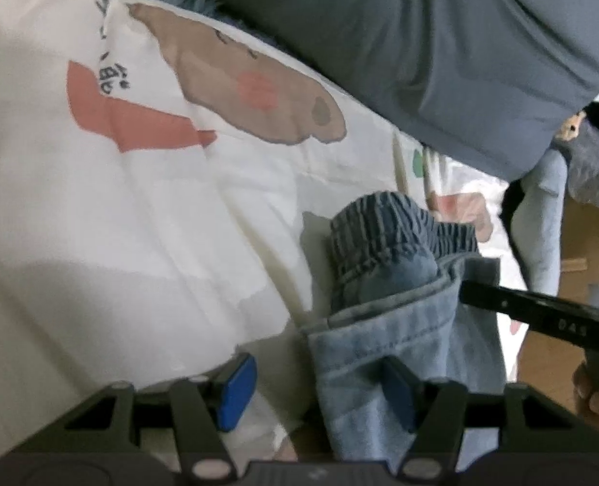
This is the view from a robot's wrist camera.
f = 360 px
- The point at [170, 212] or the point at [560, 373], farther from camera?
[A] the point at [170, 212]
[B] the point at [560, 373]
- [B] the point at [560, 373]
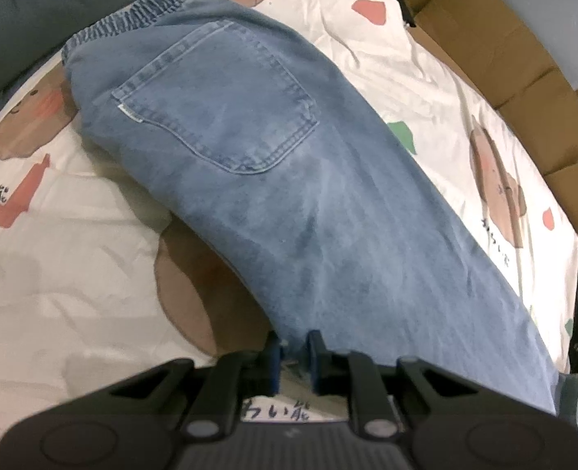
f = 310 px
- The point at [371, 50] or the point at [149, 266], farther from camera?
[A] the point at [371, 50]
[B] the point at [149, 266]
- [A] the point at [371, 50]
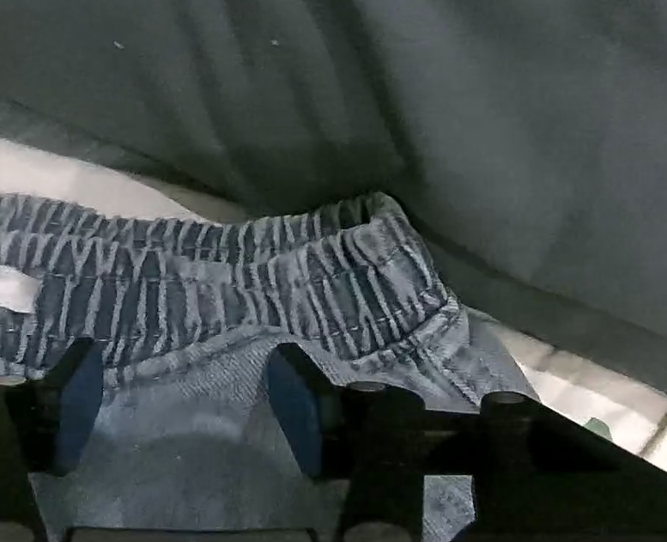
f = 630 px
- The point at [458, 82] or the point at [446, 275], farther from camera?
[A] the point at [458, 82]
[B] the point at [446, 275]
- [B] the point at [446, 275]
